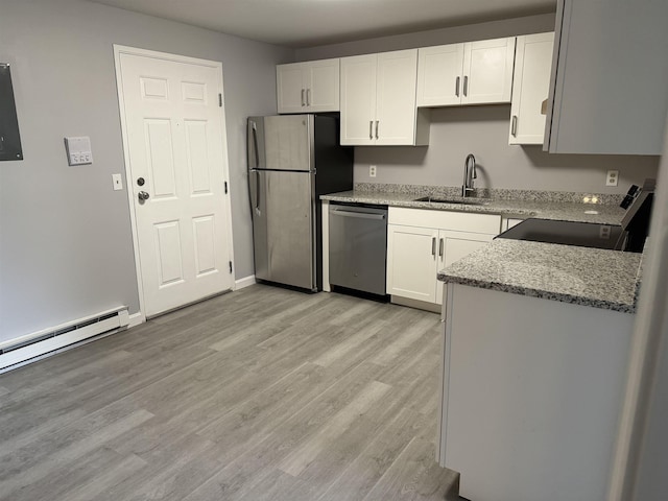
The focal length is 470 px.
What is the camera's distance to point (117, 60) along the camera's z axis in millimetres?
3246

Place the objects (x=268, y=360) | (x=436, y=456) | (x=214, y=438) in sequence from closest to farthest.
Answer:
(x=436, y=456) < (x=214, y=438) < (x=268, y=360)

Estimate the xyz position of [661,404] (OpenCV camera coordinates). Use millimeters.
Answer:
(252, 119, 359)

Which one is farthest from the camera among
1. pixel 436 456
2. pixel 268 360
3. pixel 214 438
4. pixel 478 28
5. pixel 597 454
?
pixel 478 28

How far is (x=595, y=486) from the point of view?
1.53 metres

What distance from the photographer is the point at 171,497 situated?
1.83 meters

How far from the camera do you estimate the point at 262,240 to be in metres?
4.46

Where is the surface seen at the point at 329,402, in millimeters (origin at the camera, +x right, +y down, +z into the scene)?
(-25, 814, 2496)

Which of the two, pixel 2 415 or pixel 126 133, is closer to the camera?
pixel 2 415

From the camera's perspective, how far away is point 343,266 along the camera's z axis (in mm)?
4164

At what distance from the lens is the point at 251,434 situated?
2225mm

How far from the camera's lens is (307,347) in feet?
10.4

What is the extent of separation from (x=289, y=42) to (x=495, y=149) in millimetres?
2148

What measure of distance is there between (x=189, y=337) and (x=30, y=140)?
161cm

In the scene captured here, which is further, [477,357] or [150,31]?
[150,31]

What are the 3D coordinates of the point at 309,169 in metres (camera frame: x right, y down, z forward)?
(-0.21, -0.70, 4.01)

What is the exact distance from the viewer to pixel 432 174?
4.17 meters

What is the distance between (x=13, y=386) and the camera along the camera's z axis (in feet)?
8.81

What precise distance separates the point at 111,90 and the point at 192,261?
57.4 inches

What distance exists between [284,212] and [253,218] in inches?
15.5

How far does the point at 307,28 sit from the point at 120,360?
2897 millimetres

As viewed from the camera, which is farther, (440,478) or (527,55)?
(527,55)

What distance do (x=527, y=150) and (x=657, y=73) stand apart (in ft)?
8.53
